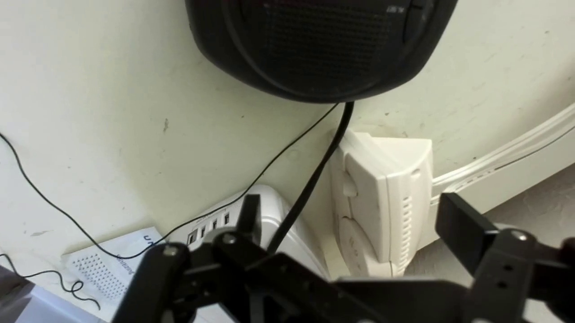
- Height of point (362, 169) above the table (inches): 1.9
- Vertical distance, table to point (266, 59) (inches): 1.8
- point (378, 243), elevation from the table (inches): 2.7
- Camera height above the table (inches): 8.1
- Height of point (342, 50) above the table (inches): 1.9
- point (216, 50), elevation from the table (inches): 1.5
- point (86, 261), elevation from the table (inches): 0.0
